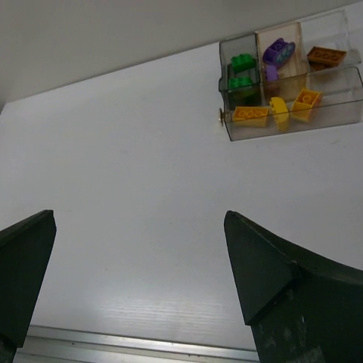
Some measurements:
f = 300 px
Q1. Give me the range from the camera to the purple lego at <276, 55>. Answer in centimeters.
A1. 61 centimeters.

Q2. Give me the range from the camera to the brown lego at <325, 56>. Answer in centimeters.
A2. 57 centimeters.

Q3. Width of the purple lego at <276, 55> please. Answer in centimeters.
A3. 6 centimeters.

